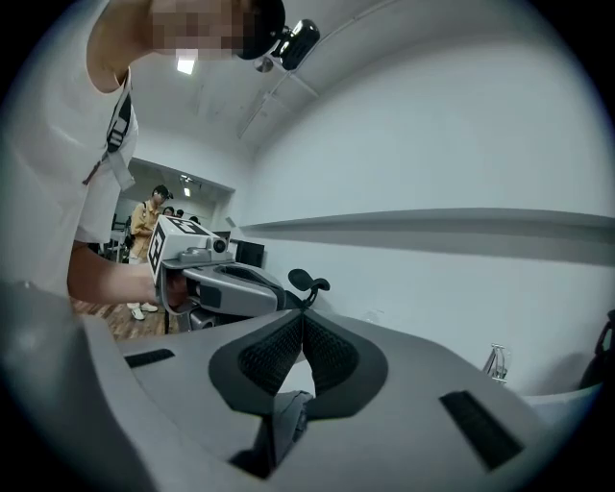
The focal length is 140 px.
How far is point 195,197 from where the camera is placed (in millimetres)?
5190

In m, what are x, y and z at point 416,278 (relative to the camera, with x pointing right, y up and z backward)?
(0.551, -0.184, -0.594)

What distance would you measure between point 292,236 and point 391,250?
0.899m

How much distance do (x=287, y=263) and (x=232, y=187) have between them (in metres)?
1.842

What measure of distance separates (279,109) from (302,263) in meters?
2.121

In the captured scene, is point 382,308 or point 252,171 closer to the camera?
point 382,308

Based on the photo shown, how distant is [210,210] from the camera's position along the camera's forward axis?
18.529 feet

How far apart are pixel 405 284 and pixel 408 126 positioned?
0.844 meters

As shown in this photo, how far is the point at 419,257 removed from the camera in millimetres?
601

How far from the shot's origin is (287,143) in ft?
5.059

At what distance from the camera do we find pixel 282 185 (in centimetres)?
140.9

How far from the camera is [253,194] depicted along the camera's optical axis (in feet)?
6.733

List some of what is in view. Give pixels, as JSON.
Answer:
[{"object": "grey garment", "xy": [288, 423]}]

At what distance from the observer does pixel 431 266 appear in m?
0.550

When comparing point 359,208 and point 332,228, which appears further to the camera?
point 332,228

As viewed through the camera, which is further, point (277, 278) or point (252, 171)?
point (252, 171)

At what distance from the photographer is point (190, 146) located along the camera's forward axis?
1785mm

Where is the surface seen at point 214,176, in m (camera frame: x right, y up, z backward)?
(-1.511, 1.092, -2.115)
